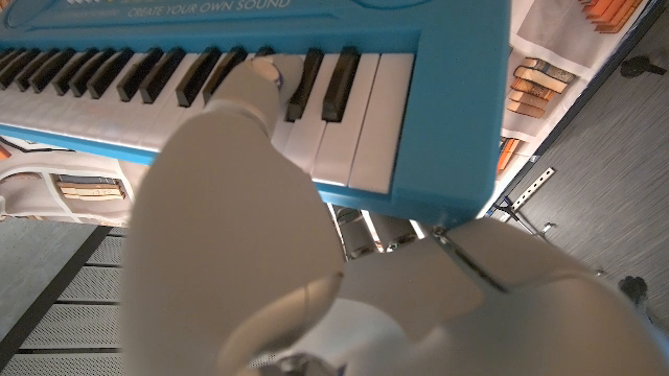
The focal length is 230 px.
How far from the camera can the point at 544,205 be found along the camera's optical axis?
4.721ft

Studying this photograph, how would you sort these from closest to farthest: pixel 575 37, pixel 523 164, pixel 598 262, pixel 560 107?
pixel 575 37, pixel 560 107, pixel 523 164, pixel 598 262

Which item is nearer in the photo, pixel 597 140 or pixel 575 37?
pixel 575 37

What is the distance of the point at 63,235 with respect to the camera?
1.271 m

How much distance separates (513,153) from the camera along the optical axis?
0.649m

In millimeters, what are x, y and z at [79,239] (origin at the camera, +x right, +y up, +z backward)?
(-1486, -251, -1386)

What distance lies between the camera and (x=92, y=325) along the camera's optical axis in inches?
44.55

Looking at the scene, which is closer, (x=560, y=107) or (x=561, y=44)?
(x=561, y=44)

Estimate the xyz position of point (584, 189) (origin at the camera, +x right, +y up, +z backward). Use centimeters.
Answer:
(137.0, 2.1, -124.8)

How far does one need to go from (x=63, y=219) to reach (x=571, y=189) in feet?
7.423

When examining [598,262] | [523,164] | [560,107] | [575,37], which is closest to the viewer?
[575,37]

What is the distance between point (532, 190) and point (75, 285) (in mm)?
2717

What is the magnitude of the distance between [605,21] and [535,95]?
0.490 feet

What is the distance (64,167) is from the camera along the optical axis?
2.042ft

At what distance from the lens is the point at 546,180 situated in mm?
1441

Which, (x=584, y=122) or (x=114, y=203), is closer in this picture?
(x=114, y=203)

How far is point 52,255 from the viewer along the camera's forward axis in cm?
120.8

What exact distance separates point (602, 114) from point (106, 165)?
2.123 metres

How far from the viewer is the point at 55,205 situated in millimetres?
686

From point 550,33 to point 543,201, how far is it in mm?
1356

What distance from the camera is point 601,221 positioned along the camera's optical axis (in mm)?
1163

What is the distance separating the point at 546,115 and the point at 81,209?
1315mm

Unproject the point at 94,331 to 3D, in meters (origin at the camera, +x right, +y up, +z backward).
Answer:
(-1.129, -0.610, -1.120)
